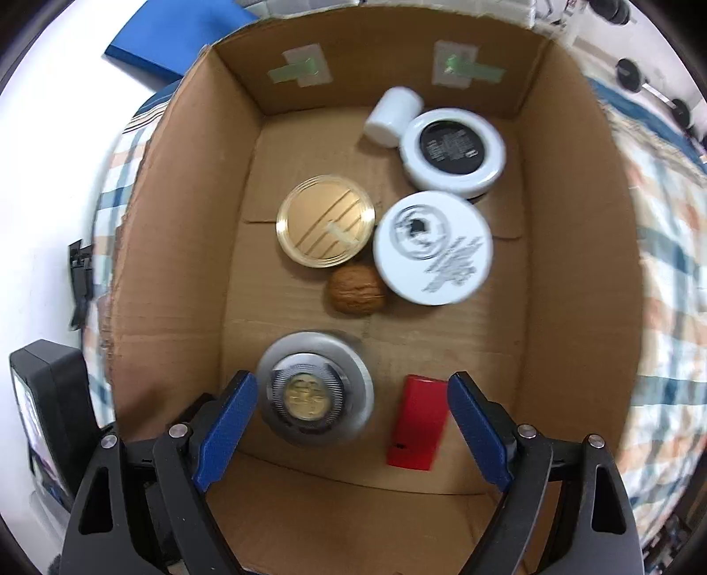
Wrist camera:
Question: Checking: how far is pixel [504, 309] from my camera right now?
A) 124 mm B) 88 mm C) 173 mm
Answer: C) 173 mm

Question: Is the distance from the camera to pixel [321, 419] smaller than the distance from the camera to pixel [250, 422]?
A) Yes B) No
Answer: A) Yes

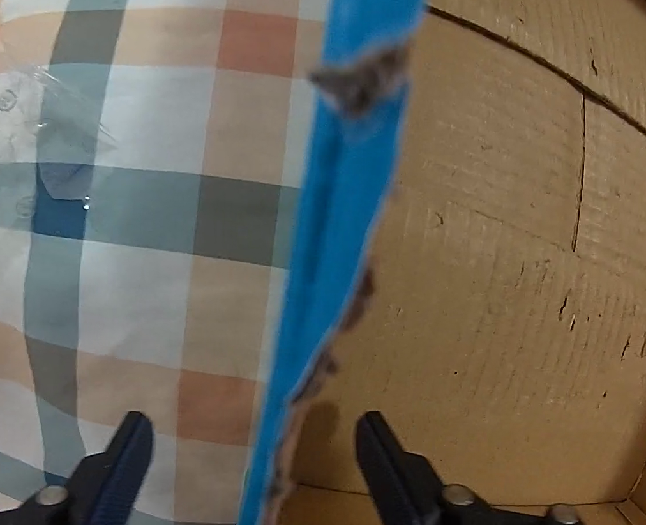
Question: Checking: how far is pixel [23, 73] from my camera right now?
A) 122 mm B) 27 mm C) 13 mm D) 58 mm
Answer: A) 122 mm

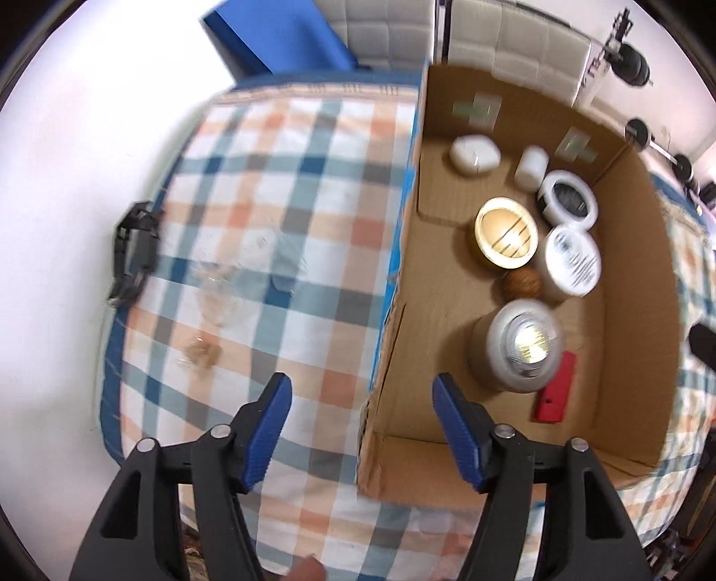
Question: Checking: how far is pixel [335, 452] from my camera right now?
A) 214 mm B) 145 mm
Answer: A) 214 mm

